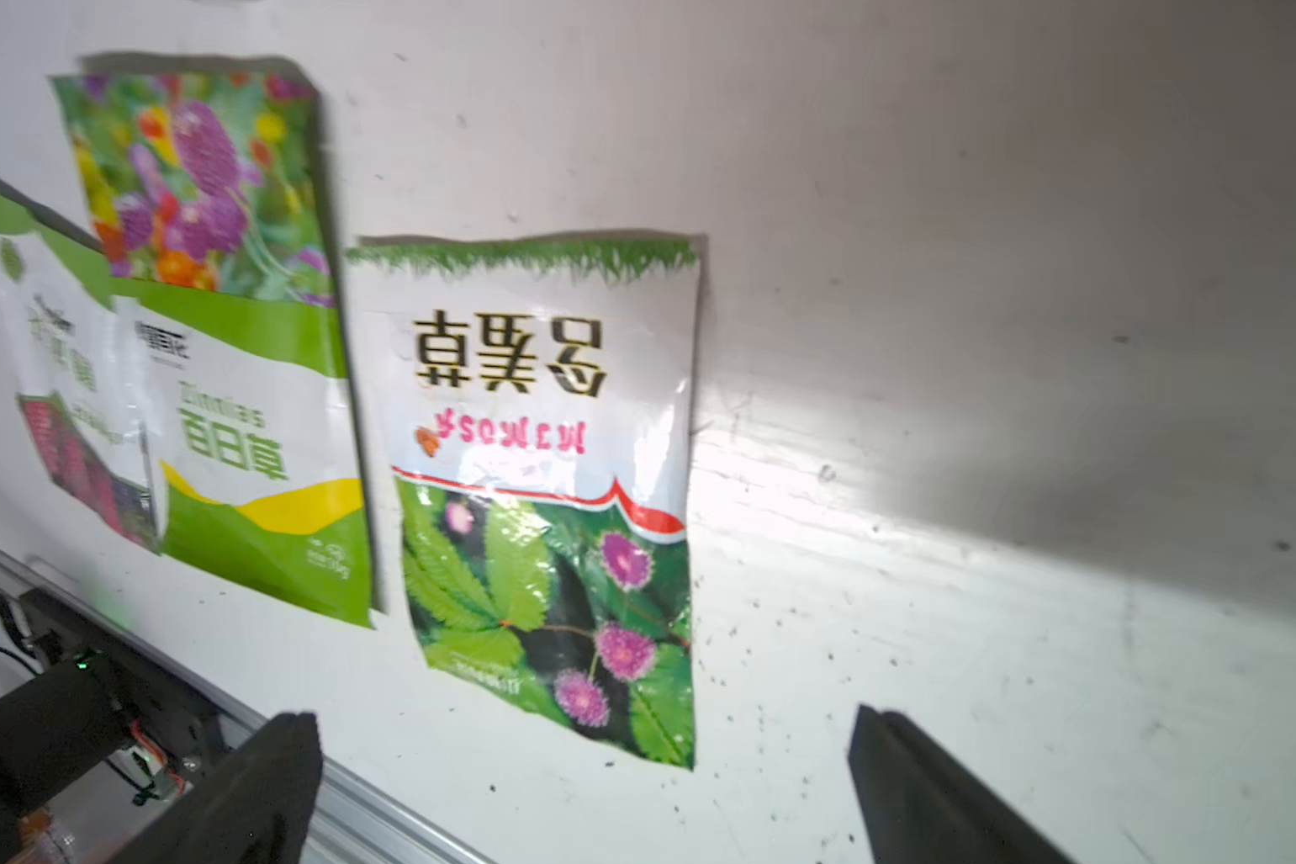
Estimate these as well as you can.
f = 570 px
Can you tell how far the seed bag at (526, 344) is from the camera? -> approx. 15.0 cm
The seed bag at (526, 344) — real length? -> approx. 14.5 cm
